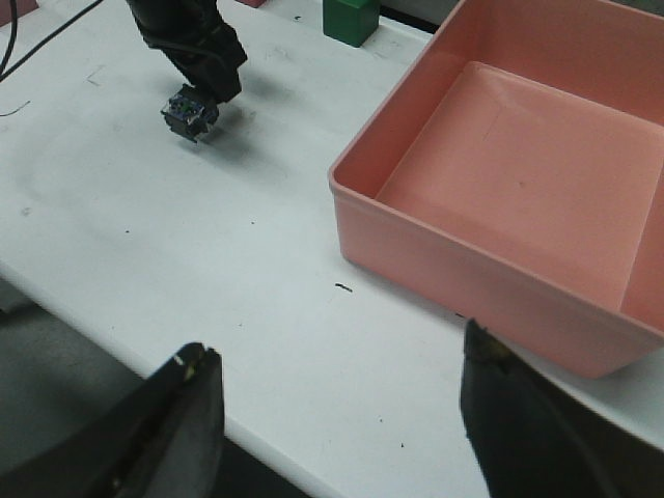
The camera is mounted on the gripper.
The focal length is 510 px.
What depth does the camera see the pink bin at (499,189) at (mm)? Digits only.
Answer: 471
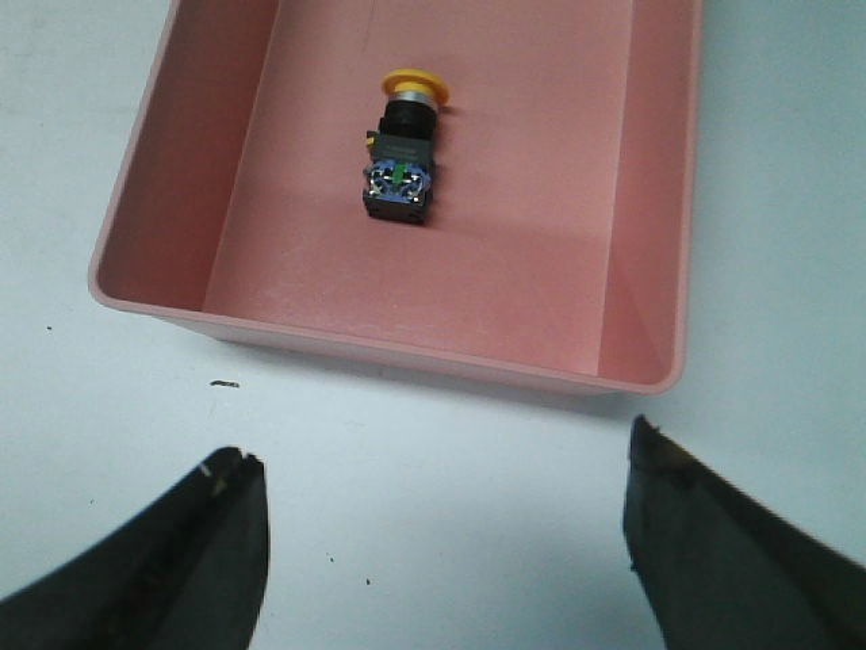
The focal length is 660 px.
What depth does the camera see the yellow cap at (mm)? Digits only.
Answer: 365
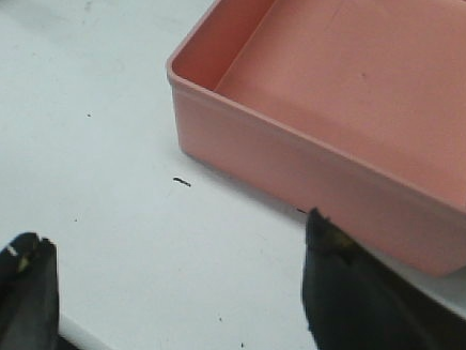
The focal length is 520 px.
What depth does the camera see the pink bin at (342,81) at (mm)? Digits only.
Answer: 471
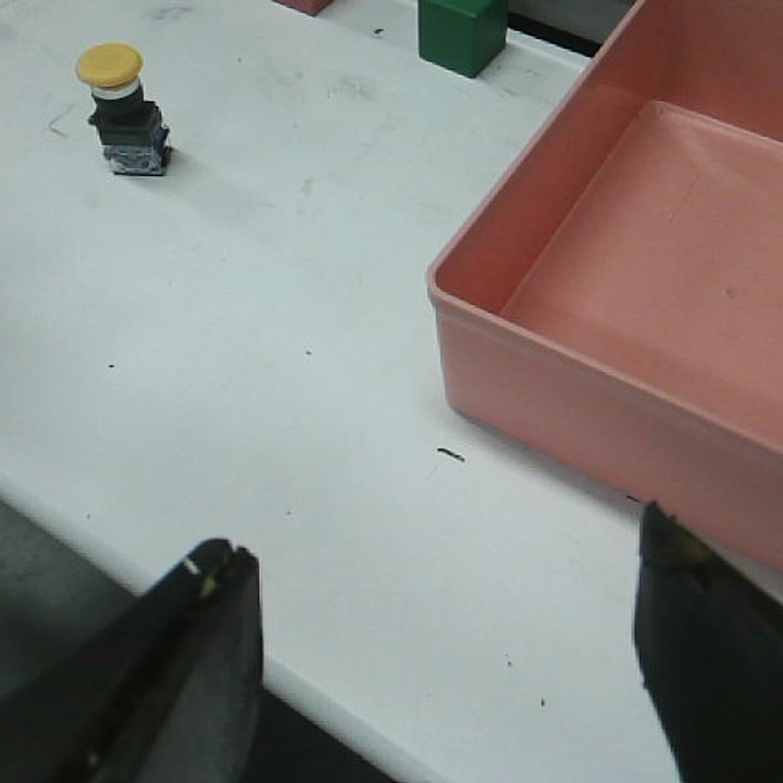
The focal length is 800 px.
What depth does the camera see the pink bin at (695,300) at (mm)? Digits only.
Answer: 470
